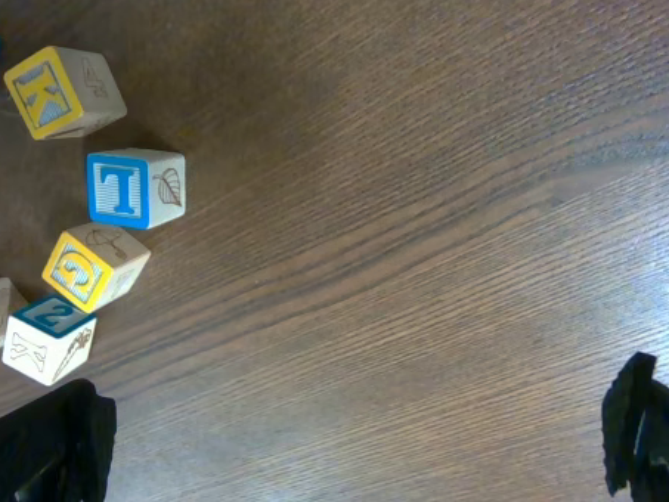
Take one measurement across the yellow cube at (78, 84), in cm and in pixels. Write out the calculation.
Actual size ≈ 4.2 cm
Edge pixels: (20, 112), (110, 70)
Size in pixels = √((110 - 20)² + (112 - 70)²) = 99 px
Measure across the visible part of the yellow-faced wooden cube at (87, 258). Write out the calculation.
Actual size ≈ 4.1 cm
Edge pixels: (61, 237), (128, 290)
Size in pixels = √((128 - 61)² + (290 - 237)²) = 85 px
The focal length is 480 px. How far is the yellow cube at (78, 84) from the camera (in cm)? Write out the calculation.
Depth = focal length × actual size / size in pixels = 480 × 4.2 / 99 = 20.4 cm
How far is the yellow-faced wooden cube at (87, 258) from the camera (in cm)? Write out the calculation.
Depth = focal length × actual size / size in pixels = 480 × 4.1 / 85 = 23.2 cm
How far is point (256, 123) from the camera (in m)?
0.22
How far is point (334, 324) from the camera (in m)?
0.23
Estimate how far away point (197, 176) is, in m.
0.23
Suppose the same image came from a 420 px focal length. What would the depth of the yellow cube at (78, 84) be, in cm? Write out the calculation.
Depth = focal length × actual size / size in pixels = 420 × 4.2 / 99 = 17.8 cm
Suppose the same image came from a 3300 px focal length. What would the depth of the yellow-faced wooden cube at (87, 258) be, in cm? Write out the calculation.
Depth = focal length × actual size / size in pixels = 3300 × 4.1 / 85 = 159.2 cm
